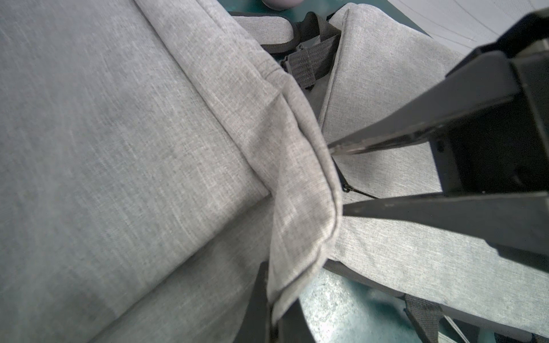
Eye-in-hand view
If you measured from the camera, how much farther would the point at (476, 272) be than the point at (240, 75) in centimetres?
7.7 cm
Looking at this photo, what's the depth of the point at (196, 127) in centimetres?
10.0 cm
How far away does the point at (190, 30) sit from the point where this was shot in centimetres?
10.2 cm
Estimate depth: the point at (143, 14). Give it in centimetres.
11.4 cm
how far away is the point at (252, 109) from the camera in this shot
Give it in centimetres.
9.4 cm
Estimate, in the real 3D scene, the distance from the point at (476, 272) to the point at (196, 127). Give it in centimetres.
25.9 cm
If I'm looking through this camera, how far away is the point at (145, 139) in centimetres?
9.4 cm
